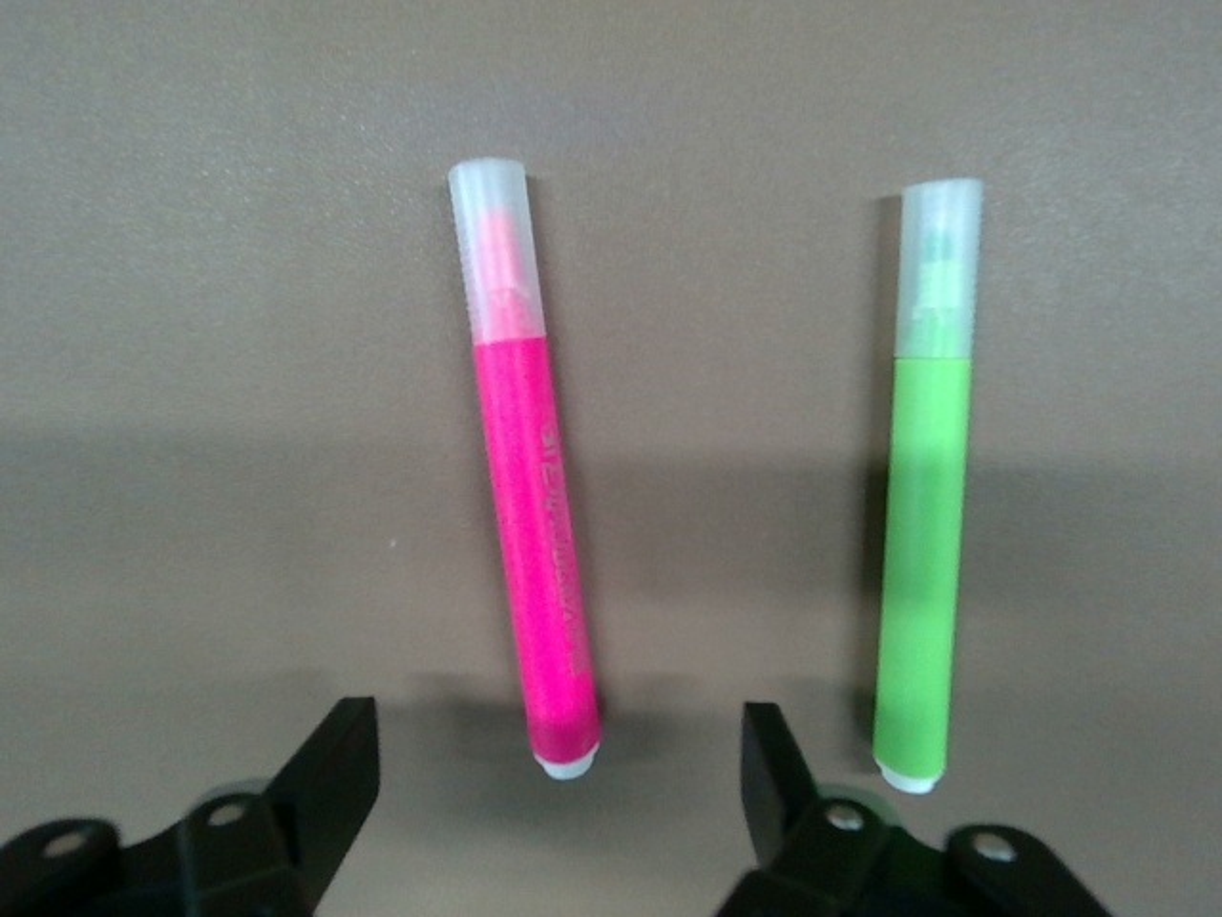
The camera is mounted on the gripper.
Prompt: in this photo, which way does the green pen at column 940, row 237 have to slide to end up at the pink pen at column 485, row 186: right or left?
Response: left

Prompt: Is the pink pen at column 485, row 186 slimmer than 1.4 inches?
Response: yes

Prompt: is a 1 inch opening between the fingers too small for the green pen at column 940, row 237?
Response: no

